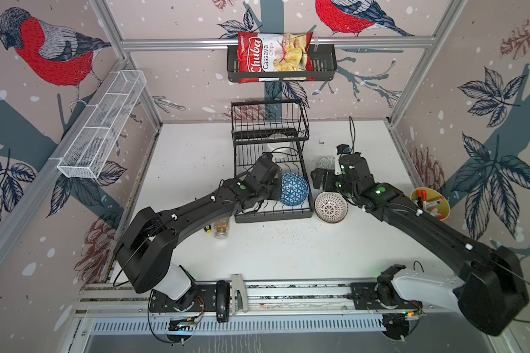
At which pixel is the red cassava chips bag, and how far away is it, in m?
(257, 52), 0.888 m
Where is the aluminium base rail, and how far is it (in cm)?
(233, 308), 70.7 cm
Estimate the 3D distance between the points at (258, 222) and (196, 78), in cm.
66.9
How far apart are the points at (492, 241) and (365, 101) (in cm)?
70.2
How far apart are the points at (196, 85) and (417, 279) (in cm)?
104.1
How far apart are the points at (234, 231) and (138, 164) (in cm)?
56.7
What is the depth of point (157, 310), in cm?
72.6
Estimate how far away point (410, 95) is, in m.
1.13
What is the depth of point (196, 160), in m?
1.09
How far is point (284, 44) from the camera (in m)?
0.87
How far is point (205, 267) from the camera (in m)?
0.82
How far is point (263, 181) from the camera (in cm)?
66.1
